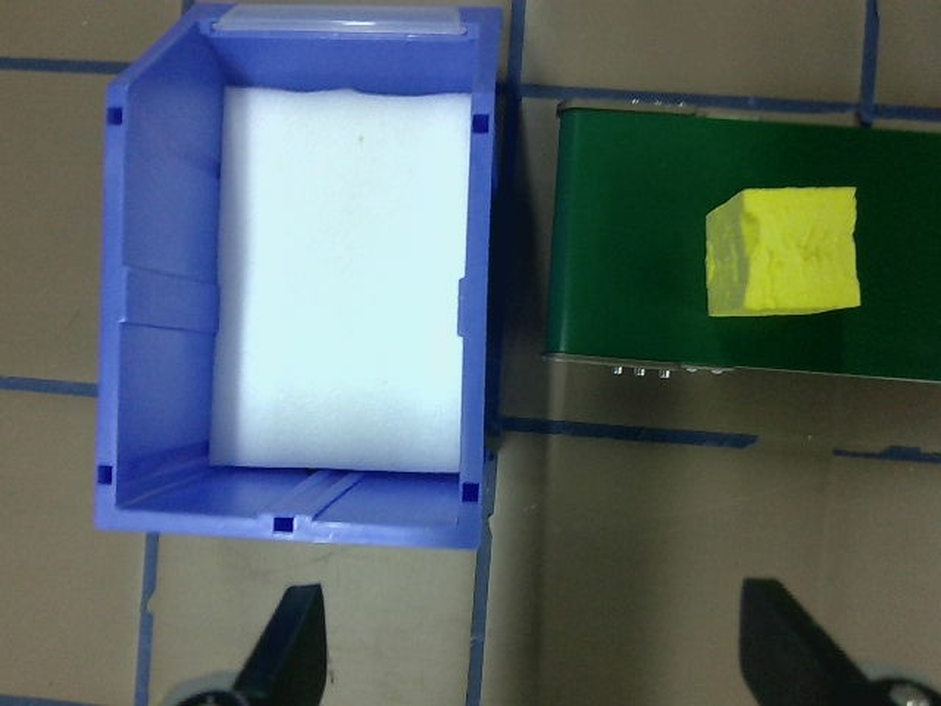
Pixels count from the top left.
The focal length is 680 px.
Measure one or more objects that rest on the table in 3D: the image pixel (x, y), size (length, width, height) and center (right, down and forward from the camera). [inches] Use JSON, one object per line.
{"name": "blue plastic bin", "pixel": [159, 302], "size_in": [12.1, 7.9, 5.5], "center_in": [-3.3, -2.3, 16.4]}

